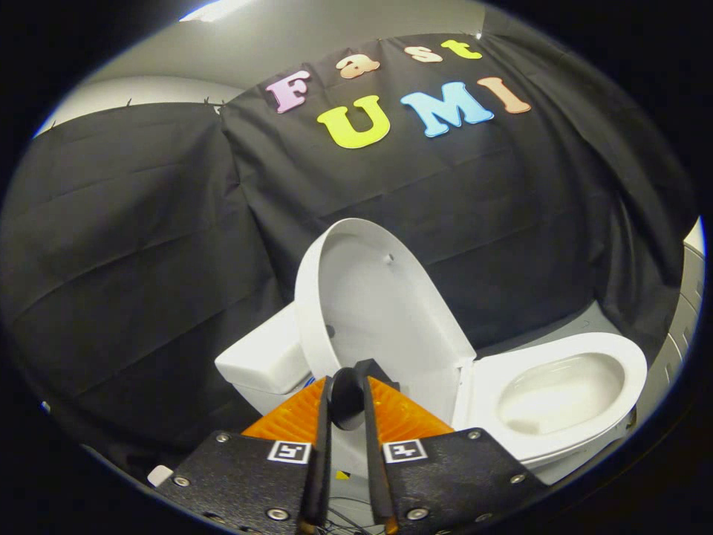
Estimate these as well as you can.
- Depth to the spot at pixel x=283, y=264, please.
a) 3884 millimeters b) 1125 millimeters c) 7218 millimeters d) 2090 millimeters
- b)
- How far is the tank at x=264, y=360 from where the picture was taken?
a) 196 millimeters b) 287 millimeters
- a)
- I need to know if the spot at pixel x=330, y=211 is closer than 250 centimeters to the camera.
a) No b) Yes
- b)
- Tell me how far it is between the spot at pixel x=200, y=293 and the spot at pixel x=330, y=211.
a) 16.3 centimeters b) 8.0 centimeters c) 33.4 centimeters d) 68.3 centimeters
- d)
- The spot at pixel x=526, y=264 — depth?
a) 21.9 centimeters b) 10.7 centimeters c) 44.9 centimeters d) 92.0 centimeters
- d)
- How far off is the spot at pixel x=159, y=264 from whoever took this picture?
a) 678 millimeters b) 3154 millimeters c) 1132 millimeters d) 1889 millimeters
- a)
